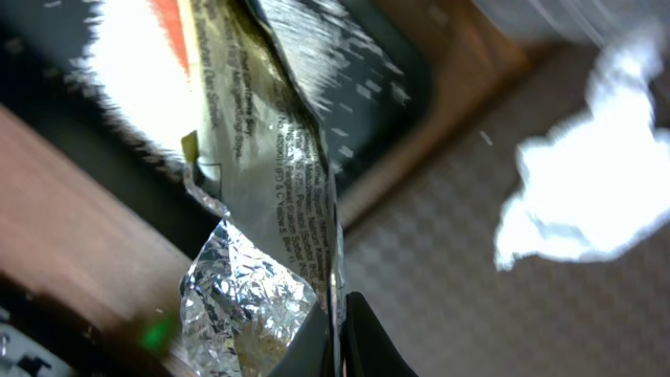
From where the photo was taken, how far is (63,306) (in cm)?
29.3

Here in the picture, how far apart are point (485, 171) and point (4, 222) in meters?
0.370

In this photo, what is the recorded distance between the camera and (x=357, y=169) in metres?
0.233

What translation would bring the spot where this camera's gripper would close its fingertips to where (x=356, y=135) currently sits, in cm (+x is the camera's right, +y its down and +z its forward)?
(1.4, -6.9, 13.0)

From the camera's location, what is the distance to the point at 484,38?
0.203m

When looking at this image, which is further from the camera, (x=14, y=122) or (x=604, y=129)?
(x=14, y=122)

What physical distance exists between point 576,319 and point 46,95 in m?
0.417

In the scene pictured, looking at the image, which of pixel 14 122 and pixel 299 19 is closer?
pixel 299 19

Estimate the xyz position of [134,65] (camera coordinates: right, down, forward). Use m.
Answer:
(-0.132, -0.080, 0.219)

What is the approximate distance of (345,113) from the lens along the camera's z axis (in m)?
0.221

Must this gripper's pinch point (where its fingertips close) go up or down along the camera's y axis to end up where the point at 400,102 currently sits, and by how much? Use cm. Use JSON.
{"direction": "up", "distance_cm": 8.9}

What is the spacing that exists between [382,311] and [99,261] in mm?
233

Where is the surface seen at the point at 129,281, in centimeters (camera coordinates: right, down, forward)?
(-17.3, 7.6, 28.0)

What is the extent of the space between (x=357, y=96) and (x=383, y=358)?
0.593ft

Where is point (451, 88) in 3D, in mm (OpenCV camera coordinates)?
(72, -63, 213)

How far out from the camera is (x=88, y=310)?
29.3cm

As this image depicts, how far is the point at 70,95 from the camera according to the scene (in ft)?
0.750

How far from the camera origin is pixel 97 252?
27.3 cm

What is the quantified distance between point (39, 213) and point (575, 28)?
1.302ft

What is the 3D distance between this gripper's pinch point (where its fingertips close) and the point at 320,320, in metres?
0.020

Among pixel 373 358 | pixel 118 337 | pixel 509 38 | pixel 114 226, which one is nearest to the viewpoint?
pixel 373 358

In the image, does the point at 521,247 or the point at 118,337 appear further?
the point at 118,337

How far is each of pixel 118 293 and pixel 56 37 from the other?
0.651 feet

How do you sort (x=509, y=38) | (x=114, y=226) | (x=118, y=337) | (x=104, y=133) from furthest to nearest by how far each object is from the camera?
(x=118, y=337) → (x=114, y=226) → (x=104, y=133) → (x=509, y=38)

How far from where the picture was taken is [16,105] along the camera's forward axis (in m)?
0.231

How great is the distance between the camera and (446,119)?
219mm

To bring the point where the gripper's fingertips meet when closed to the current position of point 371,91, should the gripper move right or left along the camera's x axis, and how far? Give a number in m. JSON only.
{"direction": "right", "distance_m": 0.022}
